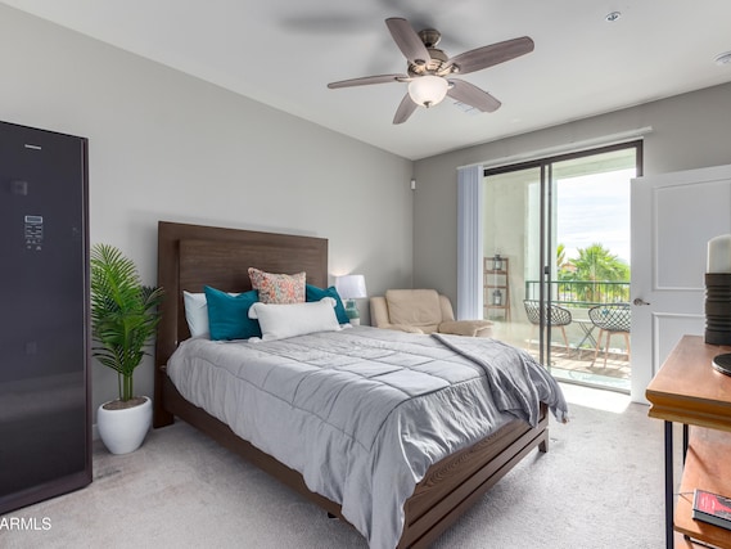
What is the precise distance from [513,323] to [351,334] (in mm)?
2522

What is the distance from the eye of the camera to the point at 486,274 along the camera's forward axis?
4.80 m

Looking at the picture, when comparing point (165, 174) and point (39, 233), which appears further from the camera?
point (165, 174)

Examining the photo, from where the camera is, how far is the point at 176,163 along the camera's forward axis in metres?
3.03

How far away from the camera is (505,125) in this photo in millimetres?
3995

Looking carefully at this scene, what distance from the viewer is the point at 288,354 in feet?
7.35

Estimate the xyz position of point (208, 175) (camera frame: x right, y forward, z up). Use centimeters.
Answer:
(-128, 322, 81)

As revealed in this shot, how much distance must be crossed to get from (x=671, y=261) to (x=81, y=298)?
4188 mm

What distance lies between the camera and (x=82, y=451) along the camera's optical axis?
208 centimetres

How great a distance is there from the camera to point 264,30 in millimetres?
2457

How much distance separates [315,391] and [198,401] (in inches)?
42.9

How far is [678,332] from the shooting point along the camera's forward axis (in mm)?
3150

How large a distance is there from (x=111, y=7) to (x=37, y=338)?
1.91 meters

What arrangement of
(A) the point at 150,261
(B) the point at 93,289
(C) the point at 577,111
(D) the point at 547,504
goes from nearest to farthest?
(D) the point at 547,504, (B) the point at 93,289, (A) the point at 150,261, (C) the point at 577,111

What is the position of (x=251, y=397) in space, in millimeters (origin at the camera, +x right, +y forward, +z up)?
(-575, 1978, -621)

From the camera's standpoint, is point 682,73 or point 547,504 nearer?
point 547,504

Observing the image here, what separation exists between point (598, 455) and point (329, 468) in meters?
1.82

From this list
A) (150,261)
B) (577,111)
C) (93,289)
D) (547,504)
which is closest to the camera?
(547,504)

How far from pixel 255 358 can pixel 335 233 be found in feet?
7.58

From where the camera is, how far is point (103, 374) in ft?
8.78

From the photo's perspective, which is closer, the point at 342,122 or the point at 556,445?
the point at 556,445

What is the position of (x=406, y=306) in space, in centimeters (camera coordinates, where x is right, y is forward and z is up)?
(47, 449, -37)

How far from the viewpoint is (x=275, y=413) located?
1.81 meters
